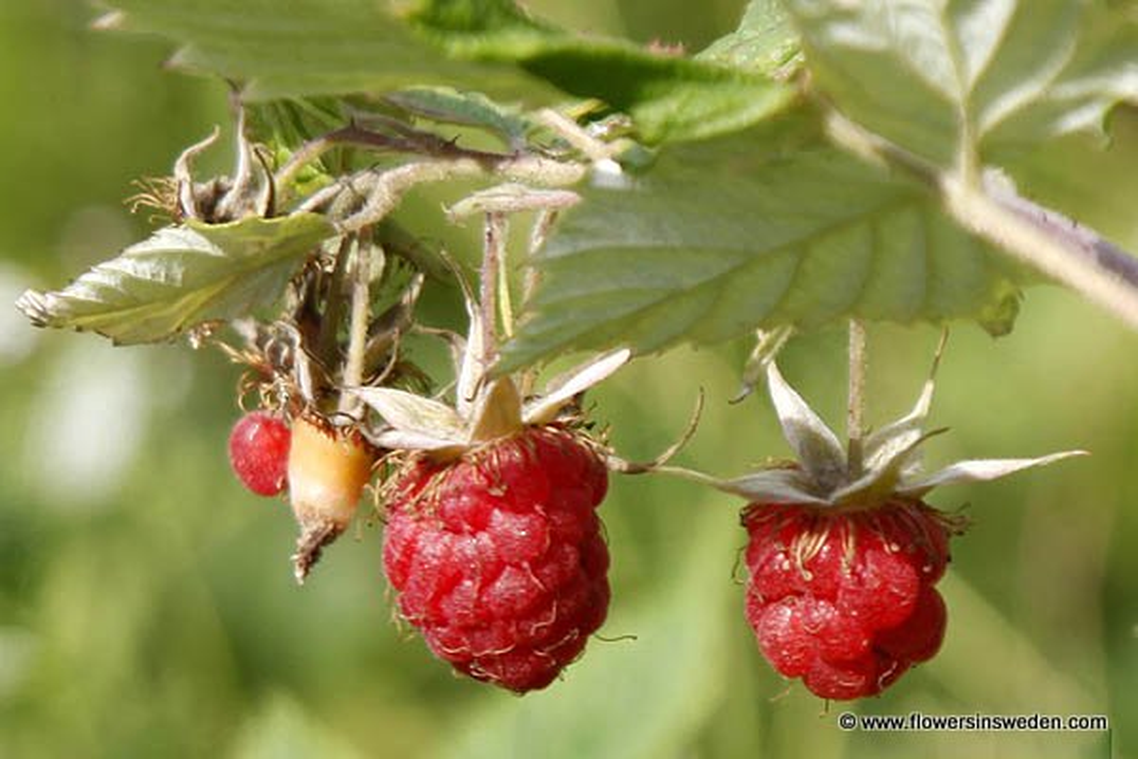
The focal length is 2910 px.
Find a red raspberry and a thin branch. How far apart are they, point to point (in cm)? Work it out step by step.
Red raspberry: pixel (503, 555), depth ≈ 19.5 cm
Thin branch: pixel (433, 171), depth ≈ 19.0 cm
Difference in the image plane ≈ 2.6 cm
Depth difference = 19.5 − 19.0 = 0.5 cm
Total distance = √(difference in the image plane² + depth difference²) = √(2.6² + 0.5²) = 2.6 cm
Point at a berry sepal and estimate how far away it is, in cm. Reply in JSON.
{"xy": [863, 475], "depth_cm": 20.4}
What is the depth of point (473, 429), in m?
0.198
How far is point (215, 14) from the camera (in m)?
0.157
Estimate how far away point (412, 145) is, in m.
0.192
